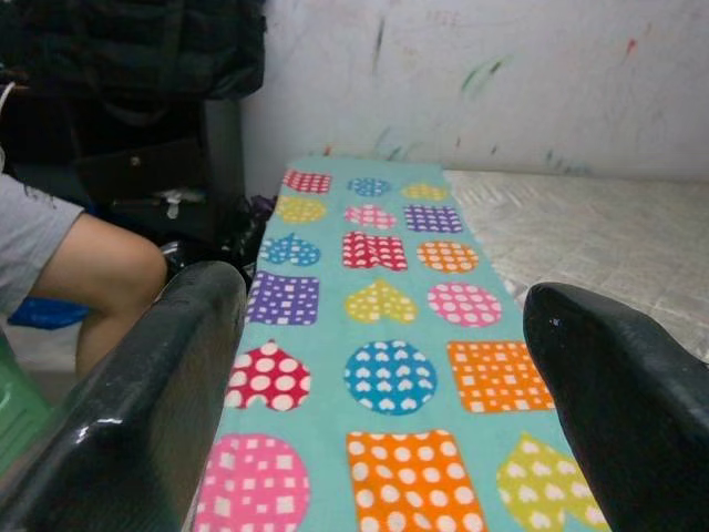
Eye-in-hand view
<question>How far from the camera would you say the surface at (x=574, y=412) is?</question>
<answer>The surface at (x=574, y=412) has a depth from the camera of 82 millimetres.</answer>
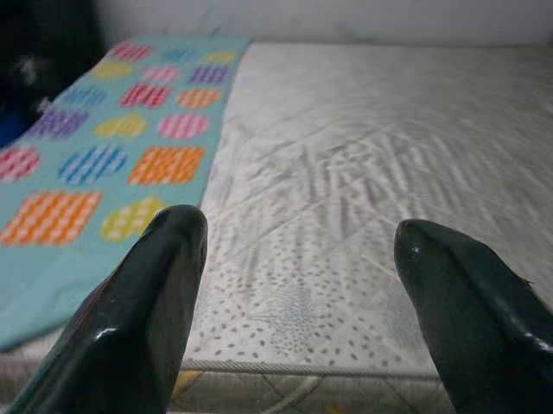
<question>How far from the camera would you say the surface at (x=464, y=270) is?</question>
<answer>The surface at (x=464, y=270) has a depth from the camera of 70 millimetres.</answer>
